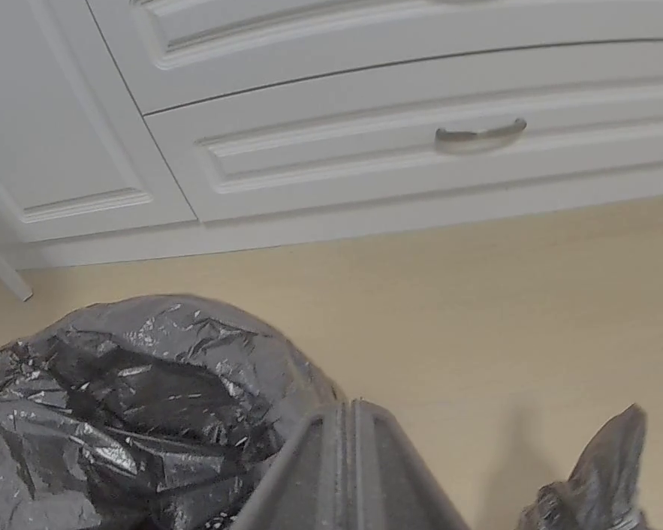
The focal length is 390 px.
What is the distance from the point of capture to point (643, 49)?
1.053 feet

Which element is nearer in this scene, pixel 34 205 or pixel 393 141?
pixel 393 141

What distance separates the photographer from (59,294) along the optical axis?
64.6cm

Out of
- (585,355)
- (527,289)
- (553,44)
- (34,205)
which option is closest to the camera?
(553,44)

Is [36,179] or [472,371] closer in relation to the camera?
[472,371]

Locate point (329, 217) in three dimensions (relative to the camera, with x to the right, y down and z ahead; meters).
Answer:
(-0.002, -0.067, 0.552)

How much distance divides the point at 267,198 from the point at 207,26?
0.24 meters

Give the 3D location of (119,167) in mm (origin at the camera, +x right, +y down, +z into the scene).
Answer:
(-295, -128, 490)

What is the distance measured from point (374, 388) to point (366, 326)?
0.08 metres

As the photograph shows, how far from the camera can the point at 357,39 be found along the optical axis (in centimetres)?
34.9

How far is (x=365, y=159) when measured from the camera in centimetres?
47.0

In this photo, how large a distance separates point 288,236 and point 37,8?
45.0cm

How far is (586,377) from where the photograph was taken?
14.77 inches

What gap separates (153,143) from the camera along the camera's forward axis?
0.46 metres

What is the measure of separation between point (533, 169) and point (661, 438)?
34.9 cm

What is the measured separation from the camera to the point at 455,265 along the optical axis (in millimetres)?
515

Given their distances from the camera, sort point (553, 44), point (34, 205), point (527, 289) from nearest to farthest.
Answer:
point (553, 44) → point (527, 289) → point (34, 205)

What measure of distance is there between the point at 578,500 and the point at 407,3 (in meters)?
0.42

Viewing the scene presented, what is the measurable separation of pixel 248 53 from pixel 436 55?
19.7 cm

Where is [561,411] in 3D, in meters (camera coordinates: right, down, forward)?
(0.235, 0.158, 0.362)

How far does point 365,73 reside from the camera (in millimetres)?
379

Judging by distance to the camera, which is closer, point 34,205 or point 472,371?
point 472,371

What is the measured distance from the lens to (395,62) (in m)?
0.37
